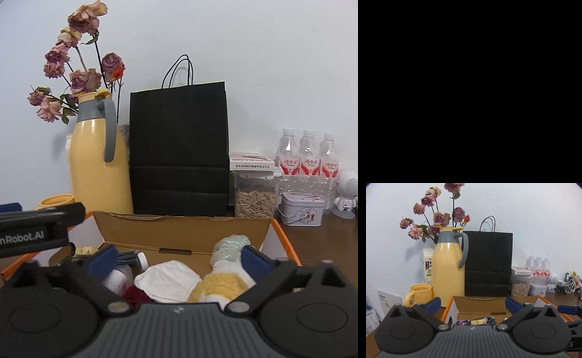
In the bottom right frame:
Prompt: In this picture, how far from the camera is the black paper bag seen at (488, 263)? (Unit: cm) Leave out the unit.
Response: 49.1

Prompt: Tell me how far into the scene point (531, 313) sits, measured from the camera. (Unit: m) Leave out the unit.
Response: 0.078

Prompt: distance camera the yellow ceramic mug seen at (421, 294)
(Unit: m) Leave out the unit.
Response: 0.336

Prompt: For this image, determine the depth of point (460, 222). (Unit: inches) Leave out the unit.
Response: 16.3

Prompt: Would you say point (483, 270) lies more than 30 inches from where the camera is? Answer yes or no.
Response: No

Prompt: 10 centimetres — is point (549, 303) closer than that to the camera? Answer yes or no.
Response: No

